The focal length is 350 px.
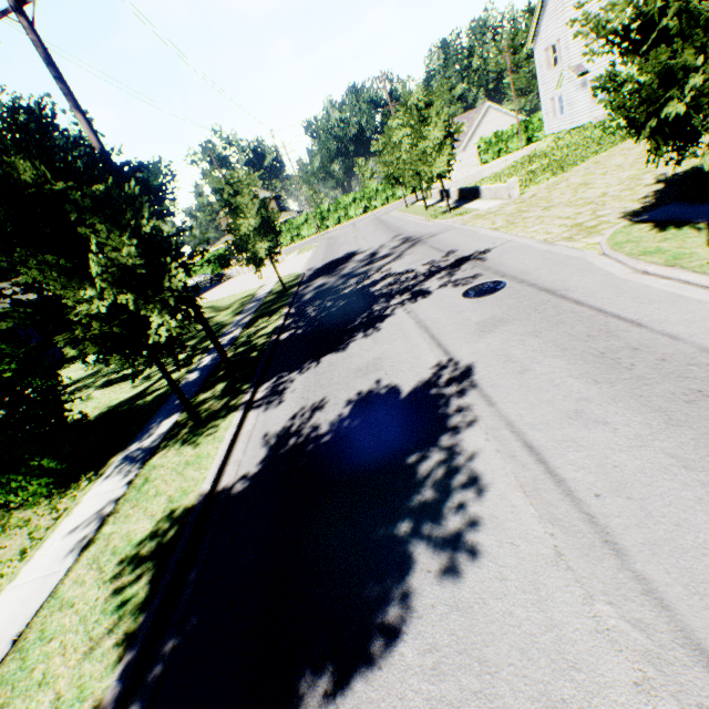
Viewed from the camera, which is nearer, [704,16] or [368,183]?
[704,16]

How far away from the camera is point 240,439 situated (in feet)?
23.5

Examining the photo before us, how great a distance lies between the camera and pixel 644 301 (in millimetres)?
6113

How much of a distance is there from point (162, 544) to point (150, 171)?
85868 millimetres

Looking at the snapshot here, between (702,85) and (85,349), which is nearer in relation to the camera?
(702,85)

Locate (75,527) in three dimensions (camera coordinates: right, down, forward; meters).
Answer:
(-4.97, 3.09, 6.33)

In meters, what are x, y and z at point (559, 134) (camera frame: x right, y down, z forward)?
(17.37, -18.59, 29.97)

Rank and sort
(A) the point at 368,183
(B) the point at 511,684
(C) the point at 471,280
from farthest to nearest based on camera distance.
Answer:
1. (A) the point at 368,183
2. (C) the point at 471,280
3. (B) the point at 511,684

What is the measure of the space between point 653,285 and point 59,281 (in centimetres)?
1019

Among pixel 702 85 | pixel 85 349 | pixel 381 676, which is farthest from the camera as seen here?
pixel 85 349

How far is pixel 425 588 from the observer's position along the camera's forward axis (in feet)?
10.9

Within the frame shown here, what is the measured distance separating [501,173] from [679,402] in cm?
3163

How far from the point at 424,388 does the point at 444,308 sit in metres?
3.53

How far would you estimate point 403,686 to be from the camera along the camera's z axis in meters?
2.75

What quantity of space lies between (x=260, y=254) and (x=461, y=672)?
56.5 feet

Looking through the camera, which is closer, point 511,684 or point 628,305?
point 511,684

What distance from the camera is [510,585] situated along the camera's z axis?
3082 mm

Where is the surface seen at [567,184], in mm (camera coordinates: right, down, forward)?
(9728, -7757, 16172)

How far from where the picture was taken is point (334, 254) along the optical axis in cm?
2627

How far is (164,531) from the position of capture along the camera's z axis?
532 cm

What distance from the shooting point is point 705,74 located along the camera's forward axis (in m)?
5.13

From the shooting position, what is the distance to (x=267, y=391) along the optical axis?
8.75 m

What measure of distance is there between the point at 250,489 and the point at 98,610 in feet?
7.34
